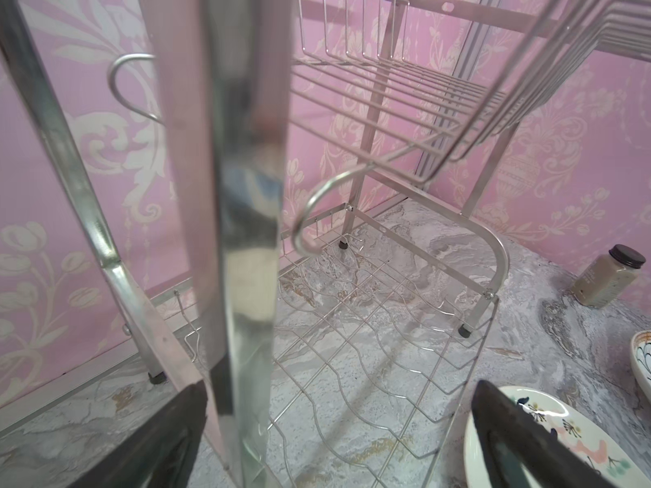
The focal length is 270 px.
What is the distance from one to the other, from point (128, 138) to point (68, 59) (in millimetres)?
56

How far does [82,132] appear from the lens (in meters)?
0.211

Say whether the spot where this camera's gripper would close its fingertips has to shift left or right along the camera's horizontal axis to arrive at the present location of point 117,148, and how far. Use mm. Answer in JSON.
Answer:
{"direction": "left", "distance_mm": 172}

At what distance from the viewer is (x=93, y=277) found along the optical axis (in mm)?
269

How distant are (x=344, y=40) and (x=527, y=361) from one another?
466 millimetres

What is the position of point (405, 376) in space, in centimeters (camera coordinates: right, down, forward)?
(9.6, 14.8, 32.6)

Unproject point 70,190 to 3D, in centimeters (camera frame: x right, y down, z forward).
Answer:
(-14.8, -2.9, 16.8)

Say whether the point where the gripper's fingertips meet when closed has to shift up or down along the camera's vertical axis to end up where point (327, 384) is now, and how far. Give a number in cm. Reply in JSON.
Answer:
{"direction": "down", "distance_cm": 9.7}

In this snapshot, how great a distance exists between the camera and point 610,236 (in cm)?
53.2

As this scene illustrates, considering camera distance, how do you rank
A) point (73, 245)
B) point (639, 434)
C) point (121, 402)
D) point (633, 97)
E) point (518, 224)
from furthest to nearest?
point (518, 224) → point (633, 97) → point (639, 434) → point (121, 402) → point (73, 245)

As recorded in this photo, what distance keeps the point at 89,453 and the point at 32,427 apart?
5.7 centimetres

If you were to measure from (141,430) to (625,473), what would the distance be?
17.62 inches

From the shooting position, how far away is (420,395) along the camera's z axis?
0.310m

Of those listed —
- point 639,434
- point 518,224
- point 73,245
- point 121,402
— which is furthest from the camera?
point 518,224

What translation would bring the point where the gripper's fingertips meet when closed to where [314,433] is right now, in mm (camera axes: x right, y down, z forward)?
(-14, 123, 176)

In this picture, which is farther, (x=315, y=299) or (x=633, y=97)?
(x=633, y=97)

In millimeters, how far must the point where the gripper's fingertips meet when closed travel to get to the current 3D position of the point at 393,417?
241

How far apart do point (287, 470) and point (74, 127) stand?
1.005ft

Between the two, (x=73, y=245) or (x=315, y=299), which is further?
(x=315, y=299)

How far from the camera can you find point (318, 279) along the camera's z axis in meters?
0.424

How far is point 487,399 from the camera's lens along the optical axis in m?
0.086

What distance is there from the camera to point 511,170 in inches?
24.12

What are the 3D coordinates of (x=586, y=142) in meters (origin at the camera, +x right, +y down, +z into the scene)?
(0.516, -0.187, 0.509)

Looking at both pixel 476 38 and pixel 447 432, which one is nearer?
pixel 447 432

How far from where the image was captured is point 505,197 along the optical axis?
2.097 ft

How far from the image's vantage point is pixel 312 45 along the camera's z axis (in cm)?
30.9

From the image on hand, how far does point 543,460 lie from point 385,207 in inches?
22.91
